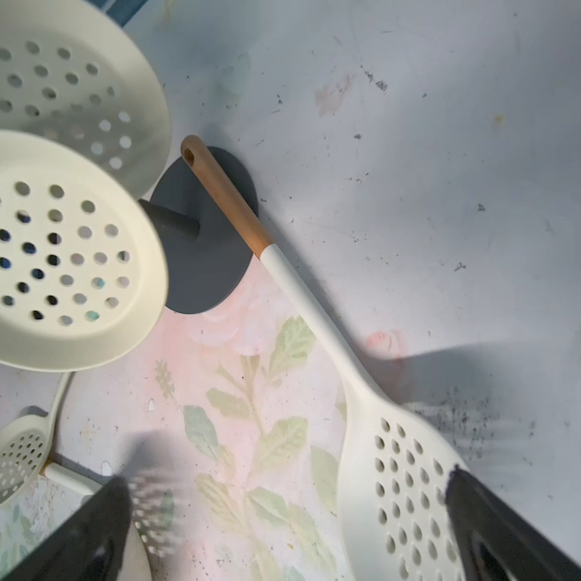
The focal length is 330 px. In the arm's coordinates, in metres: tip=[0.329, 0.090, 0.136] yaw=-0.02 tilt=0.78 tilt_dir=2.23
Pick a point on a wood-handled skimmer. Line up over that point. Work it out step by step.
Wood-handled skimmer: at (313, 311)
Where the gripper would land: (383, 415)
Gap right in the image ≈ -0.043 m
Gap up in the image ≈ 0.058 m
Image right, in the arm's axes = (cos(yaw), sin(yaw)) = (cos(-0.02), sin(-0.02)) = (1.000, -0.020)
Image up, in the arm's axes = (-sin(yaw), cos(yaw)) = (0.020, 1.000)
Move = gap right × image right + gap up × image up = -0.043 × (1.000, -0.020) + 0.058 × (0.020, 1.000) = (-0.042, 0.059) m
Target = tip + move = (0.329, 0.090) + (-0.042, 0.059) = (0.287, 0.149) m
Length of the move = √((-0.042)² + 0.059²) = 0.072 m
Lined up before the move (within 0.02 m)? 0.072 ≥ 0.02, so no
